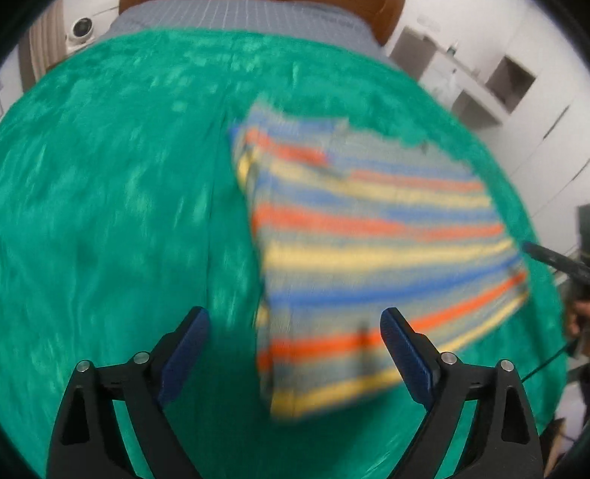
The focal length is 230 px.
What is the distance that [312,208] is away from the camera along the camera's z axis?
0.562ft

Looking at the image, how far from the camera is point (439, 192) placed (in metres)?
0.243

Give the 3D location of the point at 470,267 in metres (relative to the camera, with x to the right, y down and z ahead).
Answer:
(0.189, 0.029, 0.194)

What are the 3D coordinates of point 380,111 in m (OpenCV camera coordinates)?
(0.156, -0.232, 0.350)

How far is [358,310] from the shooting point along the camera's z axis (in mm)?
141

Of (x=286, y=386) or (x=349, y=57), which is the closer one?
(x=286, y=386)

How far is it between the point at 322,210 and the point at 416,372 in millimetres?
130

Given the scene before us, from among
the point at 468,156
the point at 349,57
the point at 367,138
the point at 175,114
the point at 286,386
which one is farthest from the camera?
the point at 349,57

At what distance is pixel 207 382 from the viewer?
0.105 m

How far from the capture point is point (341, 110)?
0.986 feet

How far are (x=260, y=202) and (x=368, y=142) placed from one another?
18.4 cm

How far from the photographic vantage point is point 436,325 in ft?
0.485

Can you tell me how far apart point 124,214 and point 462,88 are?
79.96 inches

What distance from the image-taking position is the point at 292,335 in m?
0.124

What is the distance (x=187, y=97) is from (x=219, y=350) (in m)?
0.281

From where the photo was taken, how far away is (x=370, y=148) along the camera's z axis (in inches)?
10.17

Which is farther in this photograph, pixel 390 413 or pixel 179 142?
pixel 179 142

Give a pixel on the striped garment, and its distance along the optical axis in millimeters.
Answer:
(371, 259), 163 millimeters
